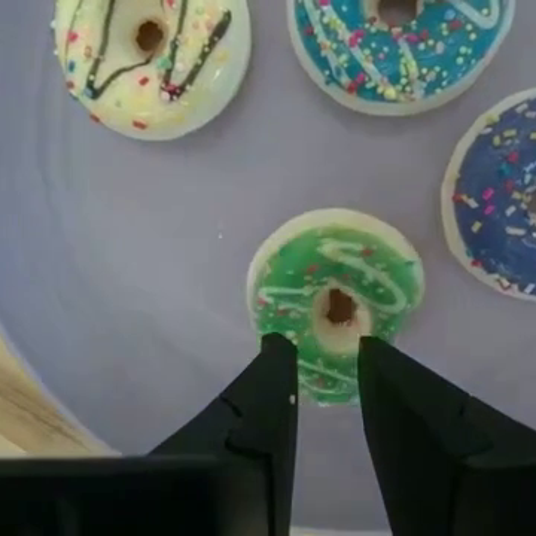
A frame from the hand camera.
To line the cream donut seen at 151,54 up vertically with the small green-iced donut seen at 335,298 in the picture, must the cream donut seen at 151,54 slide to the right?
yes

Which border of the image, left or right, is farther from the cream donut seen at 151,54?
right

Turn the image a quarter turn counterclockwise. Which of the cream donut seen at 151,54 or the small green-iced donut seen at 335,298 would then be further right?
the small green-iced donut

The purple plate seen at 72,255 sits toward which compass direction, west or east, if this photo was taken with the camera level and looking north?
west

